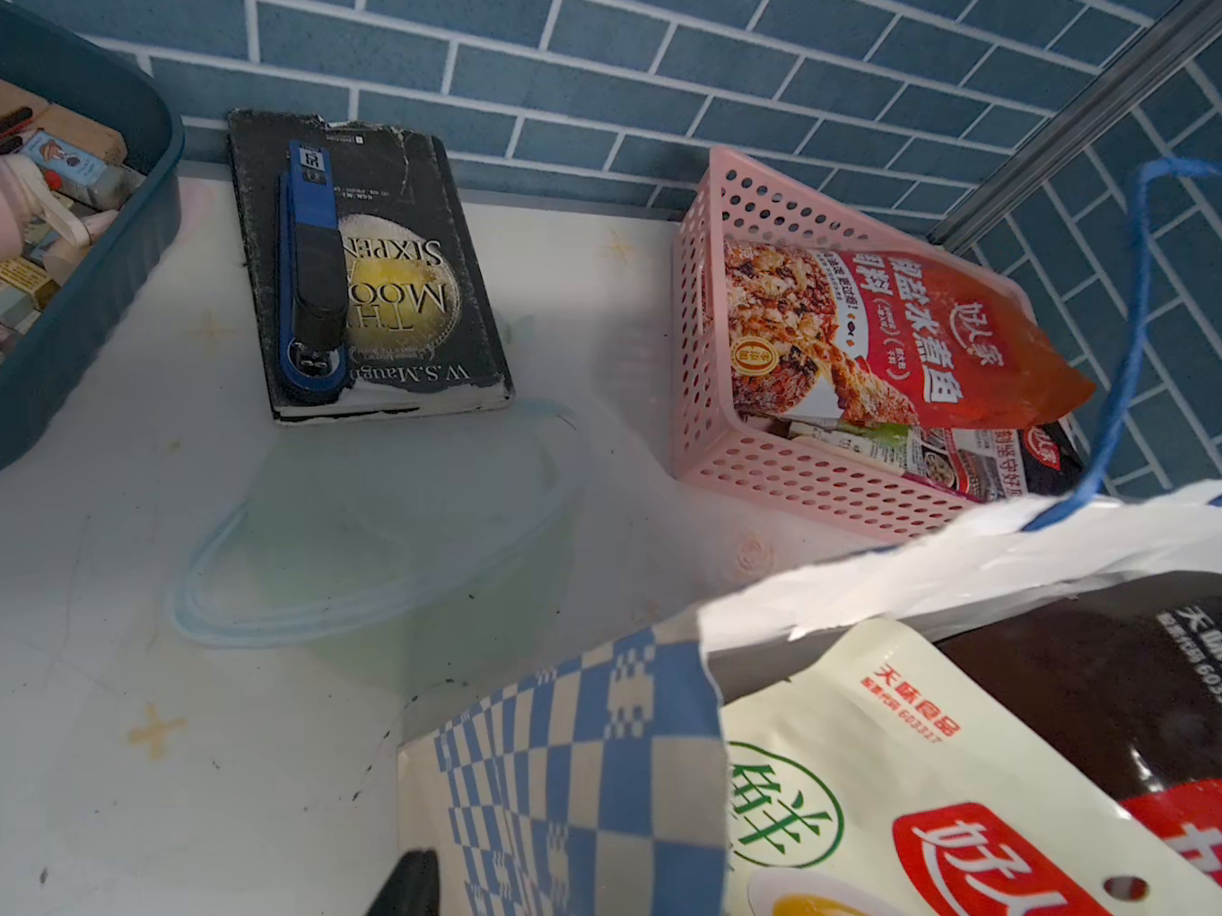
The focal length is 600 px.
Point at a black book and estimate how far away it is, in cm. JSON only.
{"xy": [421, 325], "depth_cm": 38.7}
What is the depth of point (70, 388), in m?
0.32
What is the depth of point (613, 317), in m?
0.48
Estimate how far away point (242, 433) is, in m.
0.34
